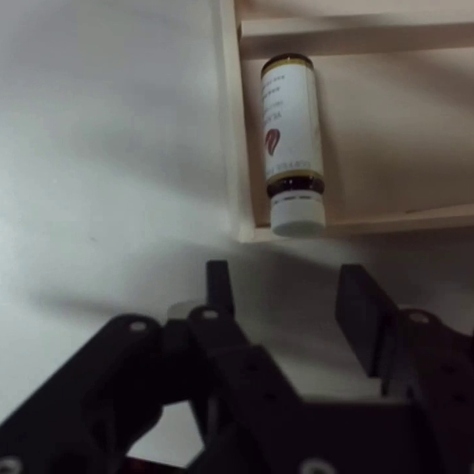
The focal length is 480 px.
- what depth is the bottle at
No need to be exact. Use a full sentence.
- The image puts the bottle at a depth of 21 cm.
